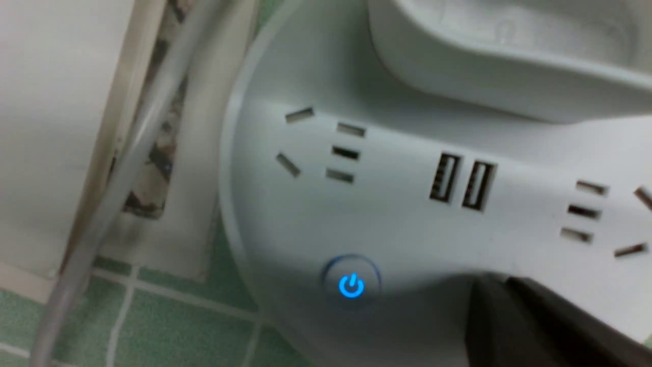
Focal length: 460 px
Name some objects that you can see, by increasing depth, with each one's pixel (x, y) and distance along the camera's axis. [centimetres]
white plastic container: [559, 61], 6.4 cm
white power strip: [360, 206], 12.5 cm
white cable: [166, 82], 12.7 cm

